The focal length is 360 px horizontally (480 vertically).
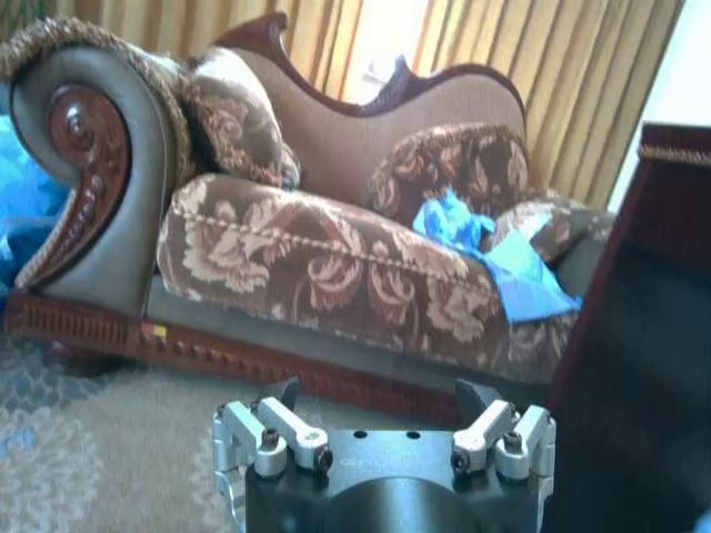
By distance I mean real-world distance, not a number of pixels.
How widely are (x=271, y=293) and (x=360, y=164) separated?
0.989m

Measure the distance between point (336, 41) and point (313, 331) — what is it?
172.8 centimetres

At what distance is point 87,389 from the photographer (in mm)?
878

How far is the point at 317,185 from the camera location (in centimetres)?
163.8

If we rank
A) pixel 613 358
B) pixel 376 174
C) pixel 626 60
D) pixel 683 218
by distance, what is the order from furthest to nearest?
pixel 626 60
pixel 376 174
pixel 613 358
pixel 683 218

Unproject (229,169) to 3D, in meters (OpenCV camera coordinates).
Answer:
(-0.329, -0.189, 0.898)

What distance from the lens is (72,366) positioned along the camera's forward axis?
89.2 cm

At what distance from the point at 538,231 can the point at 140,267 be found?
51.28 inches

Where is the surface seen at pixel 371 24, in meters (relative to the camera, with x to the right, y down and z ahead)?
(0.064, -1.158, 2.267)

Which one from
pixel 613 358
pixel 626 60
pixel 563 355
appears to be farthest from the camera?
pixel 626 60

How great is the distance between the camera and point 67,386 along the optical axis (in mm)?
860

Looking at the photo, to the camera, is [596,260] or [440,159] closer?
[596,260]

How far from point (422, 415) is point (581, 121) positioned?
2.527 m

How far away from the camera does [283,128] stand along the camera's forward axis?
1596mm

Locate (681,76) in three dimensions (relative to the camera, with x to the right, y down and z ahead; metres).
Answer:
(1.857, -0.845, 2.091)

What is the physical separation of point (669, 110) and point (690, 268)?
210.8 centimetres

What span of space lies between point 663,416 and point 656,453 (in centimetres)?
4.8

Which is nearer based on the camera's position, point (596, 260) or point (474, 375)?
point (474, 375)

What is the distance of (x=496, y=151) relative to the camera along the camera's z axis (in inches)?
66.49

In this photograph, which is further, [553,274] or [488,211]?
[488,211]

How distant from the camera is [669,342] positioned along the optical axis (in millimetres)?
611

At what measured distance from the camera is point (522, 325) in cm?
105.9

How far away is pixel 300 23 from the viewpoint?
2.189 metres
